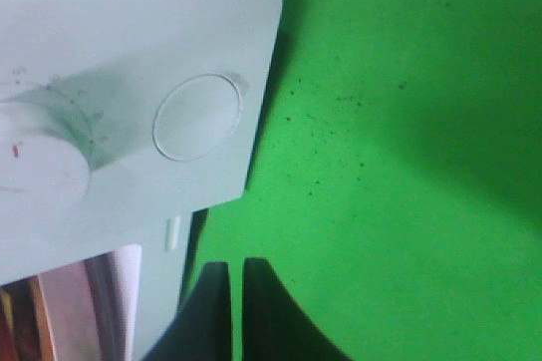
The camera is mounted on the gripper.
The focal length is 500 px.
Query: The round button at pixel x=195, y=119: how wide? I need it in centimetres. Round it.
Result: 3 cm
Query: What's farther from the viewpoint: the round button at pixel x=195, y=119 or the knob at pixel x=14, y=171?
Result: the round button
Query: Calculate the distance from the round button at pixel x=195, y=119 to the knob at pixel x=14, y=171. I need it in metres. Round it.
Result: 0.06 m
